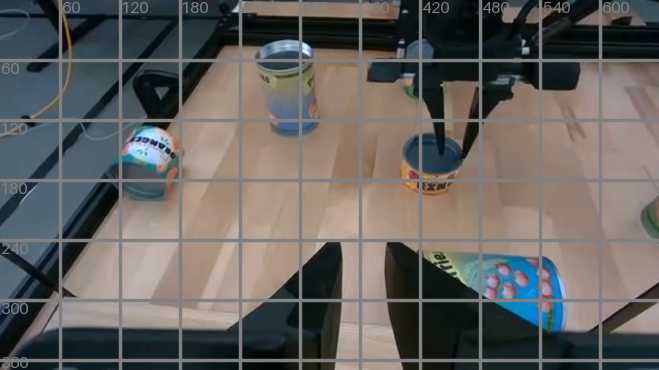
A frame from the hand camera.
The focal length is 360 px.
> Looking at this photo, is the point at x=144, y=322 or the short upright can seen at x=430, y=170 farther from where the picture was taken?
short upright can seen at x=430, y=170
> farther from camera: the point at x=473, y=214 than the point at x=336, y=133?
no
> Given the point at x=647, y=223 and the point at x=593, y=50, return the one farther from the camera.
point at x=593, y=50
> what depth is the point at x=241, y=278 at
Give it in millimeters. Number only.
343
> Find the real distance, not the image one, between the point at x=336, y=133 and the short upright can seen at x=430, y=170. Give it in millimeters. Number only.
144
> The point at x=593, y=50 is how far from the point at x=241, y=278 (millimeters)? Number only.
601
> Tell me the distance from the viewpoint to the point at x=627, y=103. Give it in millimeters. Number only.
484
